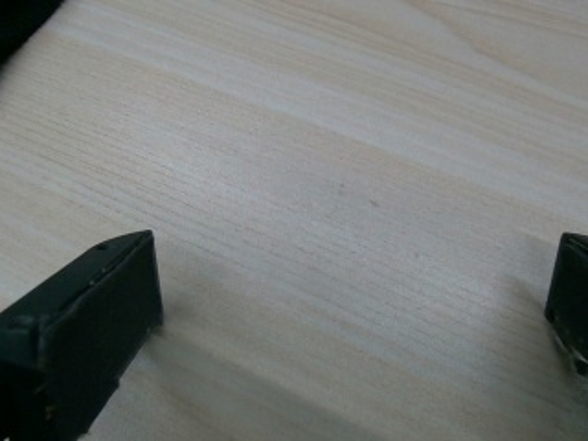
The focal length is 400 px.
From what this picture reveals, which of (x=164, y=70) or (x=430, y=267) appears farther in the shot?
(x=164, y=70)

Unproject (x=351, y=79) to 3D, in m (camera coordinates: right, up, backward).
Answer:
(0.020, 0.047, -0.133)

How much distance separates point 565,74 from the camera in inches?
5.13

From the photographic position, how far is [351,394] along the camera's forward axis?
0.091 meters

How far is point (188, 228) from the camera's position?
112 millimetres

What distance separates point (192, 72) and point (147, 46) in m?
0.022

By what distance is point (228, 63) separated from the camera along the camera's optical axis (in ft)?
0.455

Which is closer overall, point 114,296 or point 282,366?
point 114,296

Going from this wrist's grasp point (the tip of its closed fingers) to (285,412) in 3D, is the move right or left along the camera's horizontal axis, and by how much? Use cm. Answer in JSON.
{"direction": "left", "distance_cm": 1.7}

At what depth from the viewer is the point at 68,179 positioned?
0.120 meters

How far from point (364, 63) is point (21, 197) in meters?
0.114

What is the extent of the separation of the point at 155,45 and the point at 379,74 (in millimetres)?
80

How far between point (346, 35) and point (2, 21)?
0.395 ft

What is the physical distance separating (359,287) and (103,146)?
8.8 centimetres

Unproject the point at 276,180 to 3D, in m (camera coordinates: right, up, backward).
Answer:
(-0.005, 0.011, -0.117)

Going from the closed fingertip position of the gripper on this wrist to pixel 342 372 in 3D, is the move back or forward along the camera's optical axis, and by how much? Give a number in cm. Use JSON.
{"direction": "back", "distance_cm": 1.8}

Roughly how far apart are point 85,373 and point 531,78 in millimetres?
150

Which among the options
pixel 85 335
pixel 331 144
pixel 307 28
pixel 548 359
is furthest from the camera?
pixel 307 28

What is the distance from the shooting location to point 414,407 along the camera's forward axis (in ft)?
0.291

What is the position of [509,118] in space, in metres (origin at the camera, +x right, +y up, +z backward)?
(0.069, 0.033, -0.123)

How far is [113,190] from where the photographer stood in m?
0.118

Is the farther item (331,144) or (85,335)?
(331,144)

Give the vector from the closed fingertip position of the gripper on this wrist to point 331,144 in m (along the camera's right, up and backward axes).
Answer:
(-0.004, 0.030, -0.010)

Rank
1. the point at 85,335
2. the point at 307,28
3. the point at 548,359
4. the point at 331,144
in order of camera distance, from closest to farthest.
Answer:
1. the point at 85,335
2. the point at 548,359
3. the point at 331,144
4. the point at 307,28

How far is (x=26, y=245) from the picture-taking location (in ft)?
0.368

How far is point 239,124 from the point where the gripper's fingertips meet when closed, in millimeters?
51

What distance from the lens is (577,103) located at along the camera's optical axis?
124 mm
